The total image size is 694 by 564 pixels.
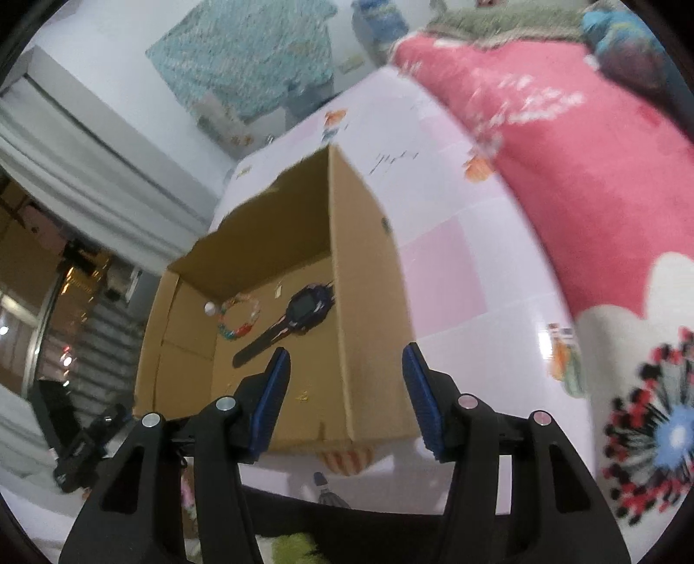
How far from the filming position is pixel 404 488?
0.503 feet

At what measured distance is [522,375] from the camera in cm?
13.7

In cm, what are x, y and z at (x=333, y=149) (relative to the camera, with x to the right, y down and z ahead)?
(-0.8, -11.0, 19.4)

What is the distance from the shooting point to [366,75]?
1.498 m

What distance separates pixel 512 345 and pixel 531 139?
196 mm

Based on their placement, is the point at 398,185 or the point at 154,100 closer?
the point at 398,185

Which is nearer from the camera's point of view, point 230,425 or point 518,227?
point 230,425

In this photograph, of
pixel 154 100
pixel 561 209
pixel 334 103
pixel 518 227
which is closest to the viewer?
pixel 561 209

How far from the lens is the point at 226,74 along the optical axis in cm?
133.8

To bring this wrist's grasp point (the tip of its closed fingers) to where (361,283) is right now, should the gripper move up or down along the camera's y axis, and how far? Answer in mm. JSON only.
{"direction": "up", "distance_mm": 38}

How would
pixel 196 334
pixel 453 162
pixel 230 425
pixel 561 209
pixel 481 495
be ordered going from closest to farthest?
pixel 481 495 < pixel 230 425 < pixel 561 209 < pixel 453 162 < pixel 196 334

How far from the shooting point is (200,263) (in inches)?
12.33

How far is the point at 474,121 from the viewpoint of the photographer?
0.839ft

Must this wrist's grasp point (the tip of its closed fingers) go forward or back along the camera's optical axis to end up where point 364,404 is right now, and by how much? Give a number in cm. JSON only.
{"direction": "back", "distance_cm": 2.1}

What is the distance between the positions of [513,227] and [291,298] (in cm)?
22.8

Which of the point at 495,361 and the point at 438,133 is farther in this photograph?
the point at 438,133

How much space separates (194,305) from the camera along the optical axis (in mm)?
351

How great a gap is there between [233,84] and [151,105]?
63.3cm

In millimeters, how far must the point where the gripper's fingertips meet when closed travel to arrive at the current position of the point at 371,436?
40

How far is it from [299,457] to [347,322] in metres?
0.176

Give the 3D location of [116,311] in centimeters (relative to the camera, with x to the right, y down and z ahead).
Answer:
(-216.6, 24.0, 184.6)

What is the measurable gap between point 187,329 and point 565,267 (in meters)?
0.430

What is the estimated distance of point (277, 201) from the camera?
24.7 centimetres

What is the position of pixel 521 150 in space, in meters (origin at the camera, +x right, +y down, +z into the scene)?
(0.172, -0.131, 0.191)

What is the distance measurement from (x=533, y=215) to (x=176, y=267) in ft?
1.375

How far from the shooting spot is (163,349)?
0.931ft

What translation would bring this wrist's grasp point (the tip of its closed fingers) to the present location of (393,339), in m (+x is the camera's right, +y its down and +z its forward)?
(0.030, -0.004, 0.034)
